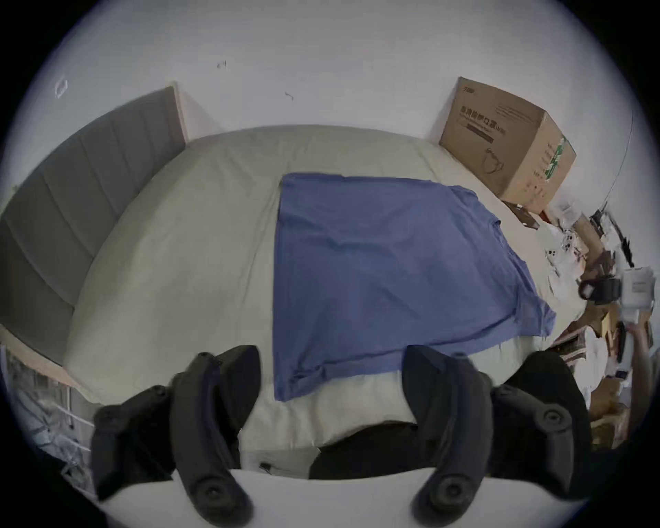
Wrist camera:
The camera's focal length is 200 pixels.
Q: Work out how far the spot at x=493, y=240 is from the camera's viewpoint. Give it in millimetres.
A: 423 mm
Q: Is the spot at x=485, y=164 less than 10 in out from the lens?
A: no
